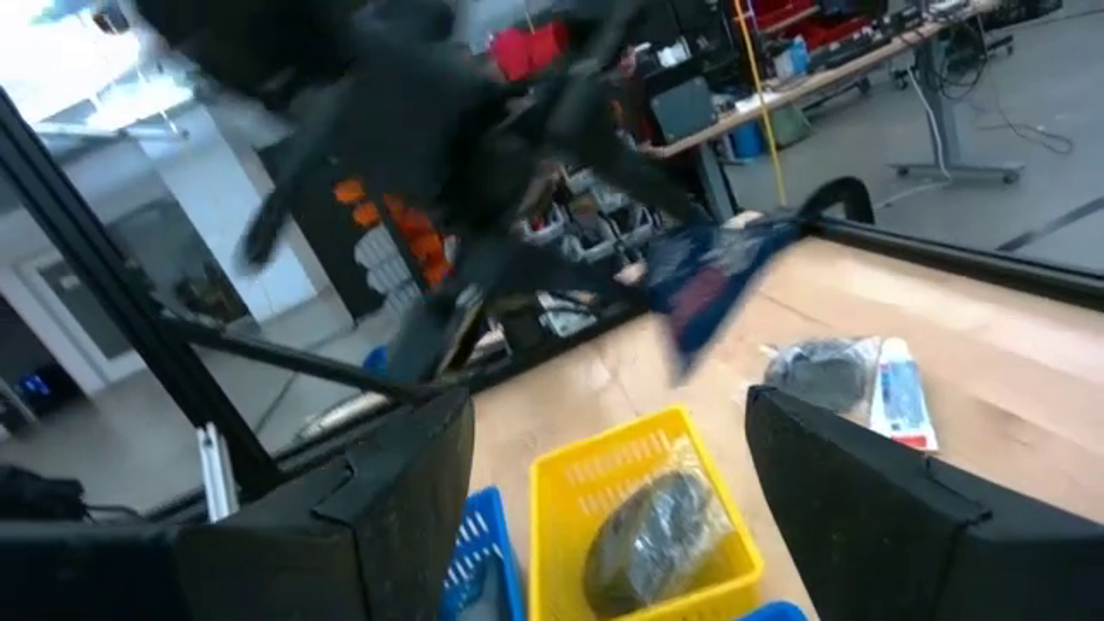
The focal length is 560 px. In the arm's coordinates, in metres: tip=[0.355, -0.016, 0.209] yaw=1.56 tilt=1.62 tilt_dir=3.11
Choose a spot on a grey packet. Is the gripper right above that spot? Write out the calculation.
Grey packet: at (647, 514)
Spot straight below the gripper: below the image
Offset right in the image ~ -0.025 m
Offset up in the image ~ 0.173 m
Image right, in the arm's axes = (cos(yaw), sin(yaw)) = (cos(1.56), sin(1.56)) = (0.011, 1.000)
Image up, in the arm's axes = (-sin(yaw), cos(yaw)) = (-1.000, 0.011)
Move = offset right * image right + offset up * image up = -0.025 * (0.011, 1.000) + 0.173 * (-1.000, 0.011) = (-0.173, -0.023) m
Goal = tip + move = (0.355, -0.016) + (-0.173, -0.023) = (0.182, -0.039) m
Distance to move = sqrt((-0.173)**2 + (-0.023)**2) = 0.175 m
Lined up (within 0.02 m)? 0.175 >= 0.02, so no
